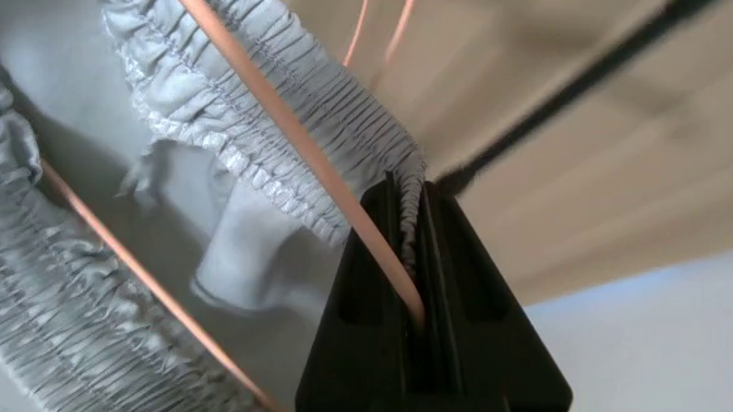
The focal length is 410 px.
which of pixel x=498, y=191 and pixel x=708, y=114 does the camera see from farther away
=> pixel x=498, y=191
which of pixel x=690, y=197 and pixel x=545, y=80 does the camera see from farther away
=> pixel x=690, y=197
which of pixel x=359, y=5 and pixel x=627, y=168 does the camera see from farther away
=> pixel x=627, y=168
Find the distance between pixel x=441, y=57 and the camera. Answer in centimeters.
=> 64.9 centimetres
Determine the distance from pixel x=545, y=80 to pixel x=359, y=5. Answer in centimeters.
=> 32.0 centimetres
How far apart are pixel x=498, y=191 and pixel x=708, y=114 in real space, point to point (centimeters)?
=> 40.5 centimetres
